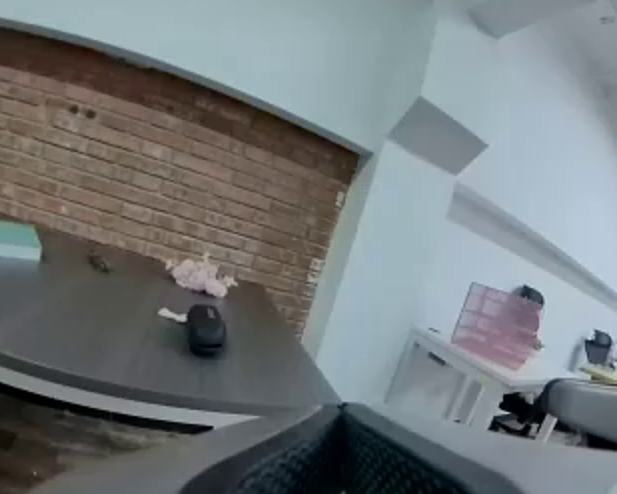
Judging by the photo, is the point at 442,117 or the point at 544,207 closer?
the point at 442,117

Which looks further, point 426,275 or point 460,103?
point 426,275

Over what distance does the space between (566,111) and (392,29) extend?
1586 mm

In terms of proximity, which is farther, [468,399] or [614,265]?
[614,265]

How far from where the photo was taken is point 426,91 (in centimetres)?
98.1

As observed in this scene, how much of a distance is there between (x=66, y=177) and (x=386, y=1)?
1.477m

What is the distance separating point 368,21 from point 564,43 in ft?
6.175

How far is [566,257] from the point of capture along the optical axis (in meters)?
1.839

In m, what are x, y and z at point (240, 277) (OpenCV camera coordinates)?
(-0.276, 0.120, 1.213)

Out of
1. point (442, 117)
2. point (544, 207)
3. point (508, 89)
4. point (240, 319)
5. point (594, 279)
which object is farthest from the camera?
point (594, 279)

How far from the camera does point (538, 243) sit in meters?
1.772

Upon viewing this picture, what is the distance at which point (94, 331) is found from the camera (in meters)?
0.471

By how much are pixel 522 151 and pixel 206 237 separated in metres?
1.764

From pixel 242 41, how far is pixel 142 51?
34.3cm

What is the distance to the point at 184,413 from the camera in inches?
15.81

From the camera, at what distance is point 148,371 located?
0.424 metres

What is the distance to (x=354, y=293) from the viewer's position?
1170 mm

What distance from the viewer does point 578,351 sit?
2.375 metres

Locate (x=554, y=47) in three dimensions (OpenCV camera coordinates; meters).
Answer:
(1.743, -1.503, 1.555)

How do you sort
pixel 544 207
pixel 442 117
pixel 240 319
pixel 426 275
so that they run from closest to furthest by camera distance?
pixel 240 319 → pixel 442 117 → pixel 426 275 → pixel 544 207

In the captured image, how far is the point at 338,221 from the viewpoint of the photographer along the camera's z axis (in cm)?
130.8

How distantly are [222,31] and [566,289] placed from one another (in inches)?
120.45

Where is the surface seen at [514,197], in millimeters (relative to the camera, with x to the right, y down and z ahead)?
(1173, -300, 1488)
